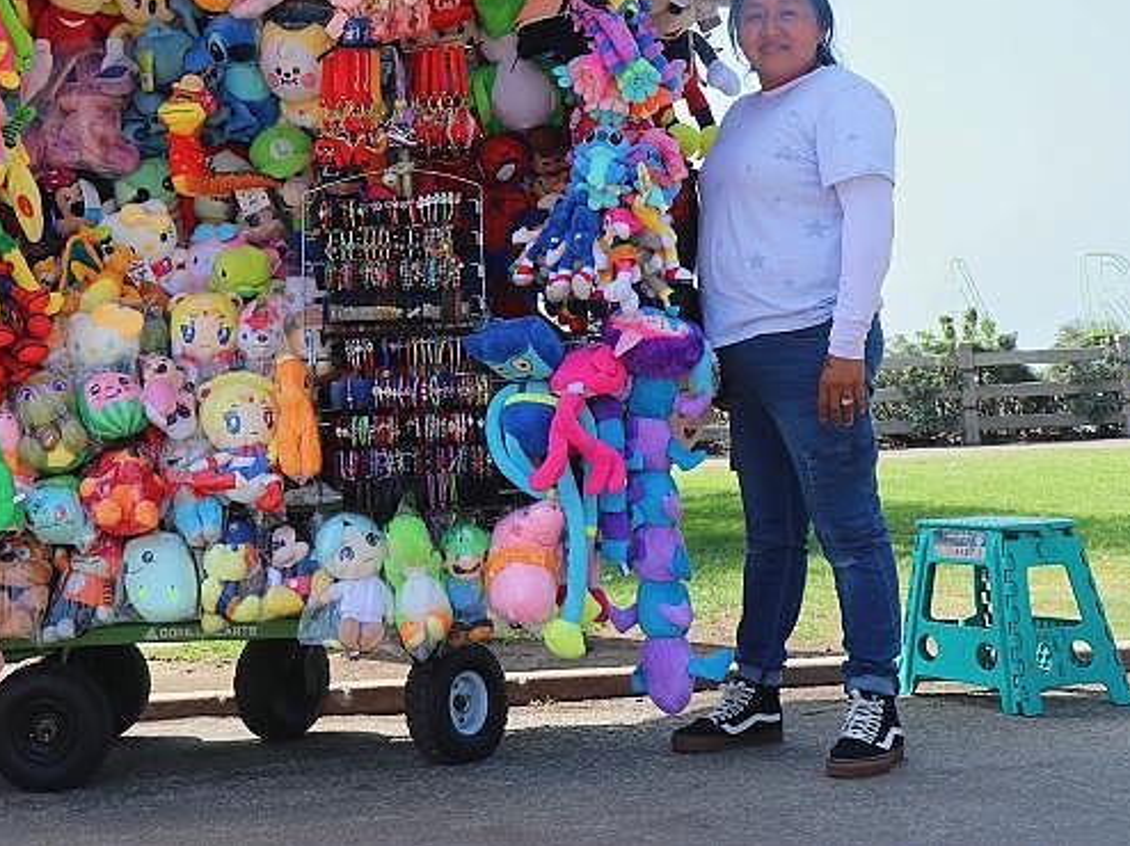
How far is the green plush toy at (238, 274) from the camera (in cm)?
551.6
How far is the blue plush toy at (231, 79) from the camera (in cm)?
572.7
